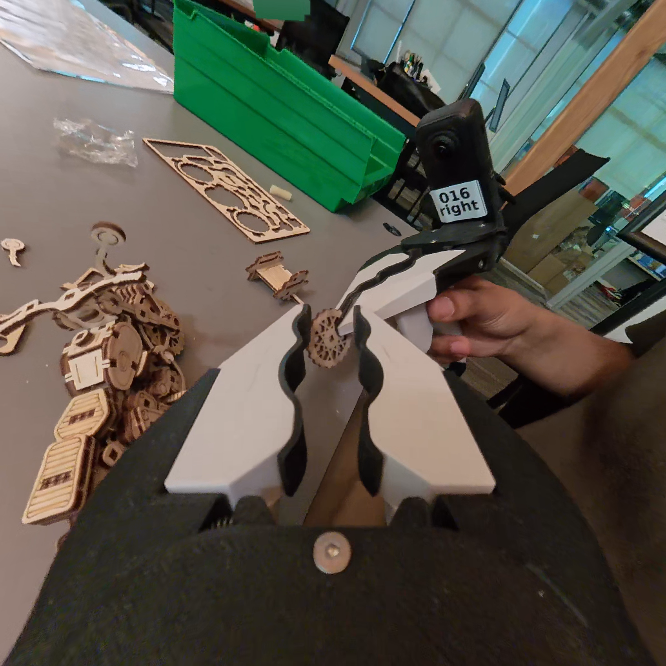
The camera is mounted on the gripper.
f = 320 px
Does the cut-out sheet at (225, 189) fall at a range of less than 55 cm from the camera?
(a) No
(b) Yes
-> b
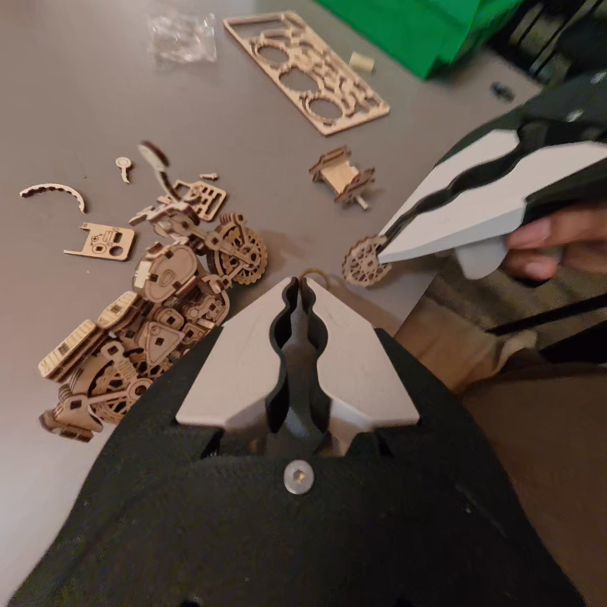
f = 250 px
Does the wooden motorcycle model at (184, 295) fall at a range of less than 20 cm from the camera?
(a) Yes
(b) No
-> a
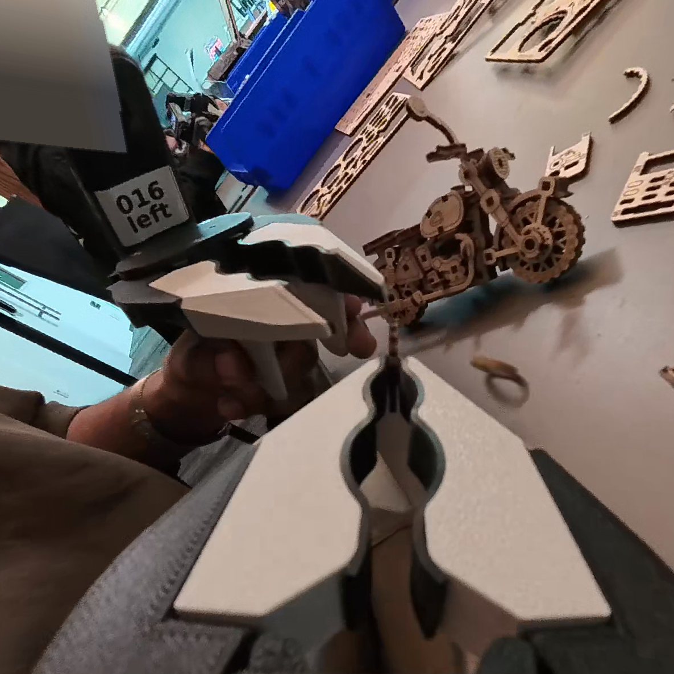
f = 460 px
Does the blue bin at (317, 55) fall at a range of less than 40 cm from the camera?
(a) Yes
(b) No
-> b
